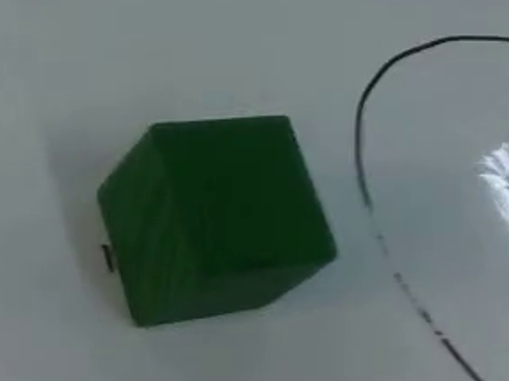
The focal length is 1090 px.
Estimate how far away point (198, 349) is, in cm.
35.3
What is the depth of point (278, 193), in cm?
32.4
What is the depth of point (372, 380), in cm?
37.4
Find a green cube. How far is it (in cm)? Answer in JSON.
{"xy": [210, 209], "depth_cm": 31.4}
